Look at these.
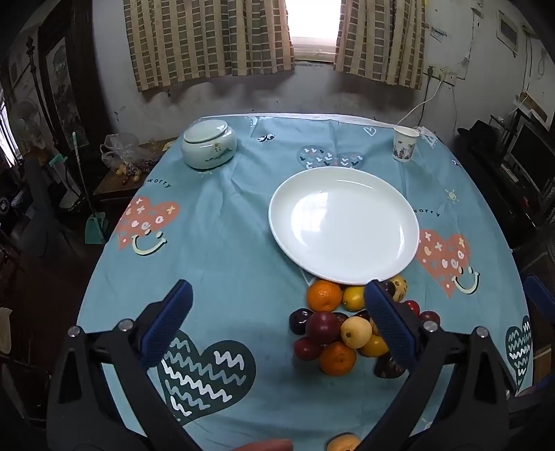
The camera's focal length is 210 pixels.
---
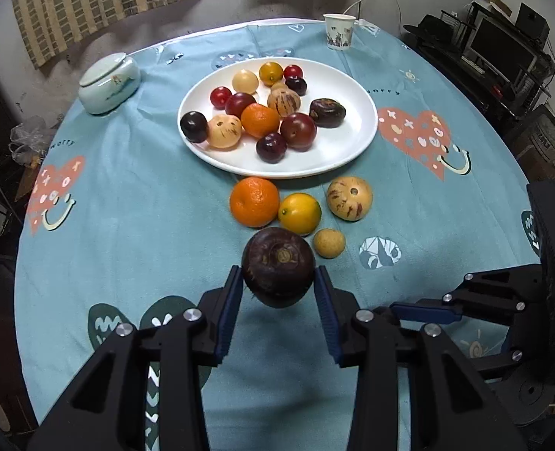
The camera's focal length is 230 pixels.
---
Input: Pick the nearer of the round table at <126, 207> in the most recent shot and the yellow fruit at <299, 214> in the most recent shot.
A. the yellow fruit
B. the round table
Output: A
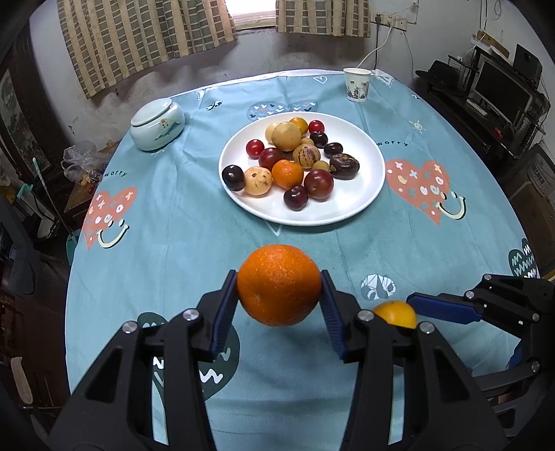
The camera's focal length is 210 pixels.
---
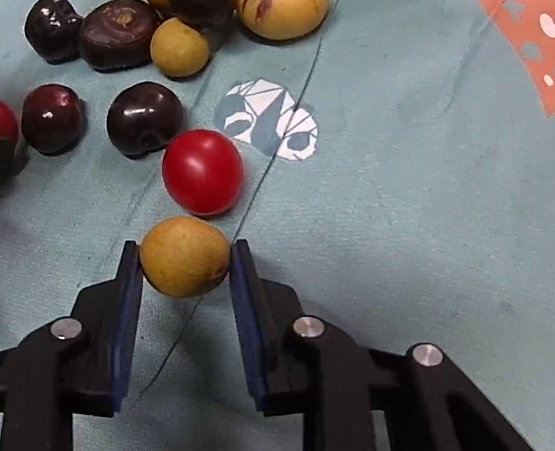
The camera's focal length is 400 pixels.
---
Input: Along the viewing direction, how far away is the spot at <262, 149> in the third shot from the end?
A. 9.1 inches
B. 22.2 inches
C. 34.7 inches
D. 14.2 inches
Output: A
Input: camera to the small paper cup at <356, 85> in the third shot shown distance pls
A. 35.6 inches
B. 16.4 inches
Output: B
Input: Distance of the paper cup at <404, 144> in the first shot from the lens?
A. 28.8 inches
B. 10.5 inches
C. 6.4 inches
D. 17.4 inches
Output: D
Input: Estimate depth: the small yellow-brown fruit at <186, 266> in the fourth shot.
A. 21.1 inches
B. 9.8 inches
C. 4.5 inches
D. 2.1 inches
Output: C
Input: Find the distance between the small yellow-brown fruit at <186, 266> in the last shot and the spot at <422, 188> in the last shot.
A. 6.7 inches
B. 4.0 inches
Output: B
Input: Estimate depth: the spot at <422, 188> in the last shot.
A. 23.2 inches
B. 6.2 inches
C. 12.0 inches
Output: B
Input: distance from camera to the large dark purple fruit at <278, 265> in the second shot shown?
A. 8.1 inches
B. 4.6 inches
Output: B
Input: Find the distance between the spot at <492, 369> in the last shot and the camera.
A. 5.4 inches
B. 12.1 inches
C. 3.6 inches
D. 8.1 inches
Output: A
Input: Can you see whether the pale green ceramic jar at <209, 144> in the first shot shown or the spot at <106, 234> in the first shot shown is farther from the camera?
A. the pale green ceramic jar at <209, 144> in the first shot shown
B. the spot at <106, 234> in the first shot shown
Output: B
